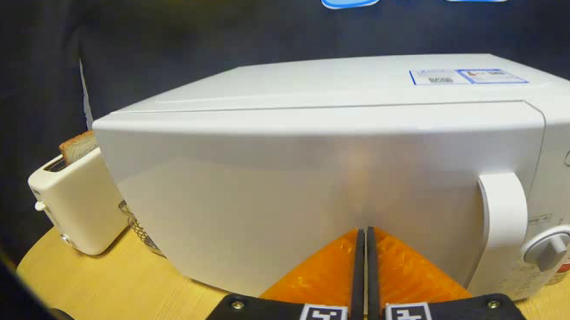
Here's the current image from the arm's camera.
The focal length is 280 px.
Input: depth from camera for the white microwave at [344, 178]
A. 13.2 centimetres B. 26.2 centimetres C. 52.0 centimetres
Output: A
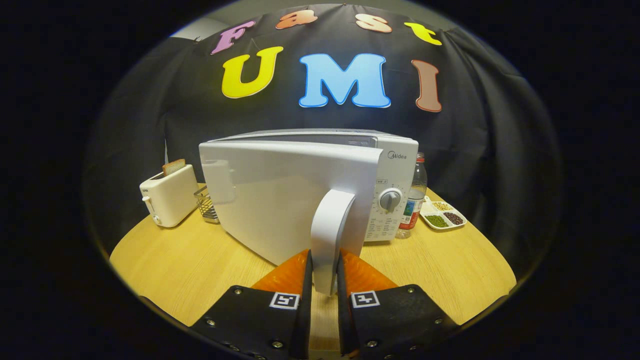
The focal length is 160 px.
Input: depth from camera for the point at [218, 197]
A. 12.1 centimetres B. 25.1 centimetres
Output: B
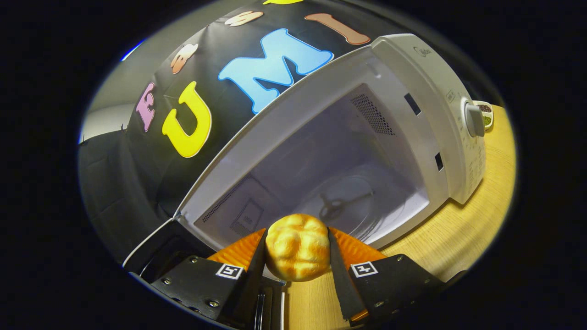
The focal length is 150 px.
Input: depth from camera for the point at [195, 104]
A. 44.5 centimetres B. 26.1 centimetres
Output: A
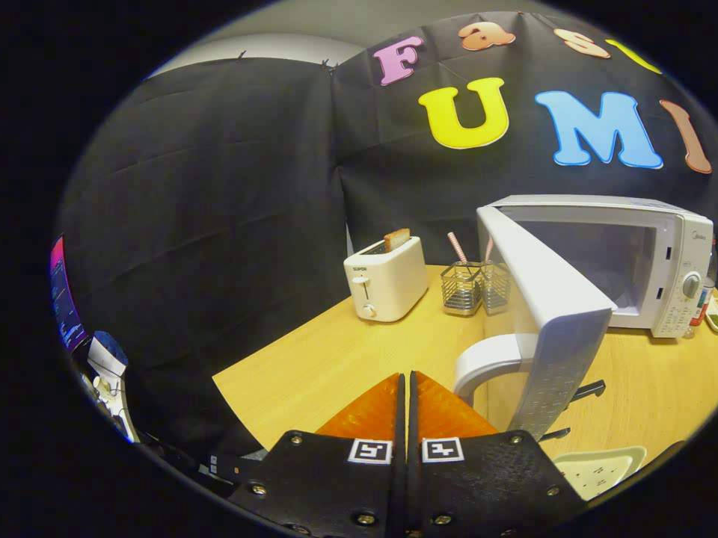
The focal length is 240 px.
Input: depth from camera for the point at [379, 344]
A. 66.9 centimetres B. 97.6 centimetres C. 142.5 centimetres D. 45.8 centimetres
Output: D
